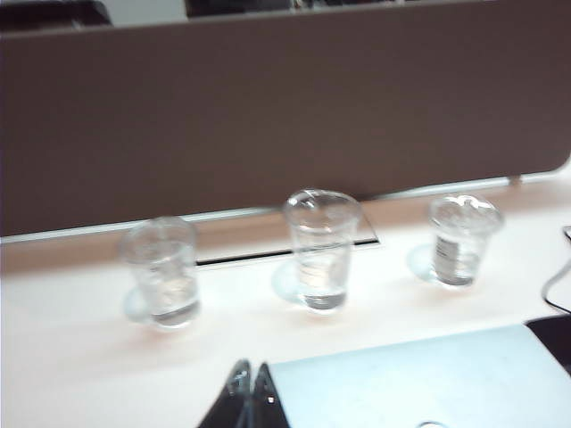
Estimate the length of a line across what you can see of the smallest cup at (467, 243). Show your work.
Actual size ~ 12.2 cm
Edges: (465, 195), (470, 283)
Apparent size = sqrt((470 - 465)**2 + (283 - 195)**2) = 88 px
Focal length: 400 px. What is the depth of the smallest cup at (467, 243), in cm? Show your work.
Distance = focal length * actual size / apparent size = 400 * 12.2 / 88 = 55.5 cm
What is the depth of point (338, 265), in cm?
49.8
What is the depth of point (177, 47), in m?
0.588
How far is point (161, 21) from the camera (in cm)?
56.8
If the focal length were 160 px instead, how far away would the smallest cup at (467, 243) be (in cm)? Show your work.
Distance = focal length * actual size / apparent size = 160 * 12.2 / 88 = 22.2 cm
